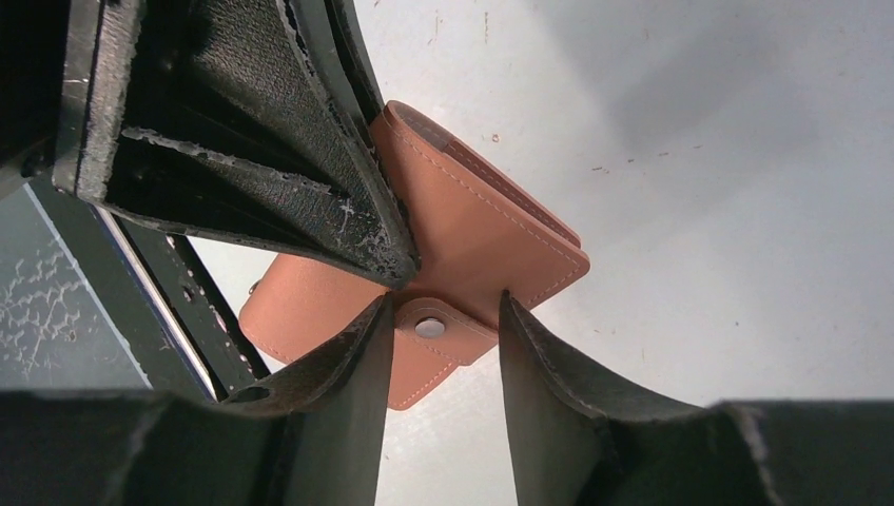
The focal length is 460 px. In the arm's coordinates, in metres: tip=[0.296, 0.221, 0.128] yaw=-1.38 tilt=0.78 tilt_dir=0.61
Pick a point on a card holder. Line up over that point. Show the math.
Card holder: at (494, 245)
Spot straight below the gripper: (446, 304)
Gap right in the image ≈ 0.018 m
Gap up in the image ≈ 0.022 m
Image right, in the arm's axes = (cos(yaw), sin(yaw)) = (cos(-1.38), sin(-1.38)) = (0.190, -0.982)
Image up, in the arm's axes = (-sin(yaw), cos(yaw)) = (0.982, 0.190)
Move = gap right × image right + gap up × image up = 0.018 × (0.190, -0.982) + 0.022 × (0.982, 0.190) = (0.025, -0.013) m
Target = tip + move = (0.296, 0.221) + (0.025, -0.013) = (0.321, 0.208) m
Length of the move = √(0.025² + (-0.013)²) = 0.028 m
Lined up already (within 0.02 m)? 0.028 ≥ 0.02, so no
